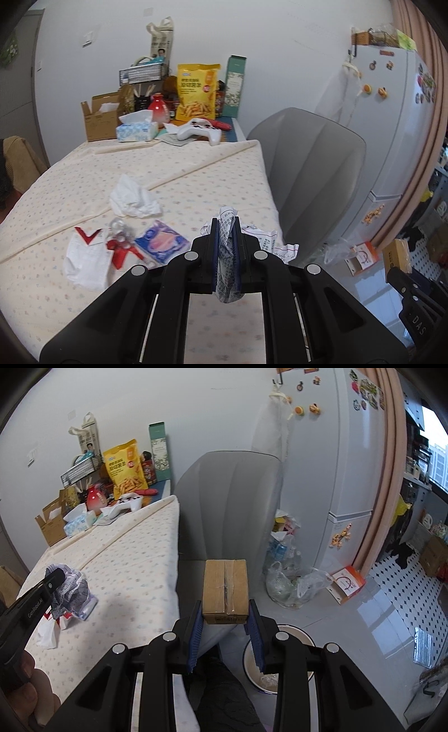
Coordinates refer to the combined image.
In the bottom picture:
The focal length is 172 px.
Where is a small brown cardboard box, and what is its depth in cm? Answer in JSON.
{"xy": [226, 589], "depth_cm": 11.8}
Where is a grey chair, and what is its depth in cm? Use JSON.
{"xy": [229, 508], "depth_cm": 57.2}
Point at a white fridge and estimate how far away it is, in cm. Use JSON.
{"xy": [336, 466], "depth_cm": 59.0}
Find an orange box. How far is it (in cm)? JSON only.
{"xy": [347, 584], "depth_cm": 96.1}
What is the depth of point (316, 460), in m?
0.691
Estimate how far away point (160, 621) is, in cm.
23.8
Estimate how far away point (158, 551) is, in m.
0.366
